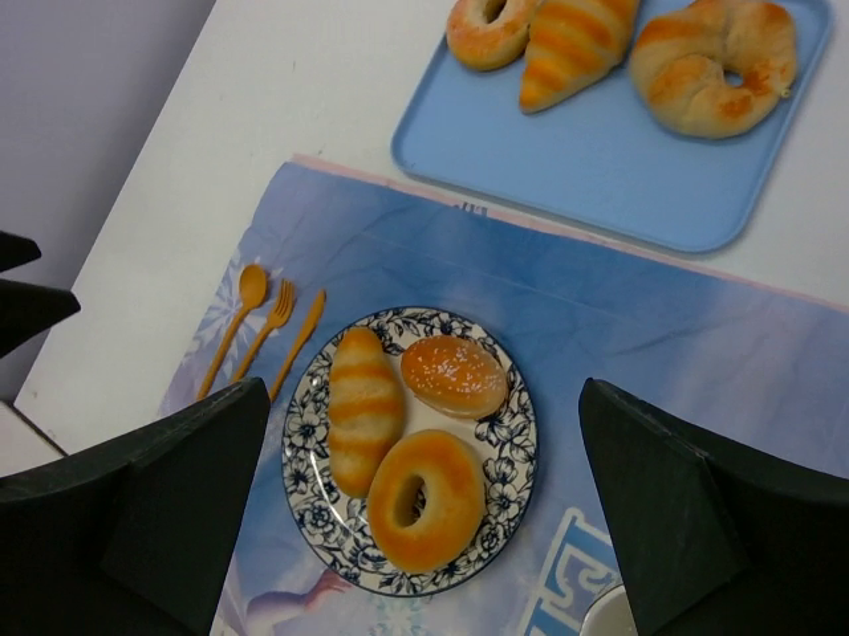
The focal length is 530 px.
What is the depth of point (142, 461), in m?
0.087
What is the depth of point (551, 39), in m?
0.418
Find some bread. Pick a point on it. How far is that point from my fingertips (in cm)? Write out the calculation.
Where the fingertips would meet: pixel (420, 389), depth ≈ 14.9 cm
Bread: pixel (571, 40), depth ≈ 41.0 cm
Ahead = object depth - fingertip depth = 41.0 - 14.9 = 26.1 cm
Right of the fingertips ≈ 12.0 cm
Down from the fingertips ≈ -23.9 cm
Total distance = √(ahead² + right² + down²) = √(26.1² + 12.0² + (-23.9)²) = 37.4 cm
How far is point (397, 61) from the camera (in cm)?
53.4
